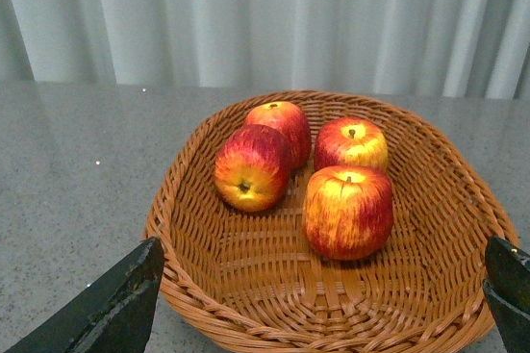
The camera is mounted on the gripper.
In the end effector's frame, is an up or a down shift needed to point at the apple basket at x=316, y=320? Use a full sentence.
In the gripper's own frame, pointing straight at the apple basket at x=316, y=320 requires the gripper to move down.

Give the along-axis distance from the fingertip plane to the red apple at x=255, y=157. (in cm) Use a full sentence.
Measured along the approach axis, the fingertips are short of the red apple at x=255, y=157 by 19.3 centimetres.

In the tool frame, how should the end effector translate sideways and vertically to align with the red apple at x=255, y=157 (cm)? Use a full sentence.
Aligning the claw with the red apple at x=255, y=157 in the tool frame takes 3.1 centimetres left and 8.2 centimetres down.

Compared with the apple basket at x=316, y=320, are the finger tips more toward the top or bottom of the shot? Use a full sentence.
The finger tips are closer to the top edge than the apple basket at x=316, y=320.

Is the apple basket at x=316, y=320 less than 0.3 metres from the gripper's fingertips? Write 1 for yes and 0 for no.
1

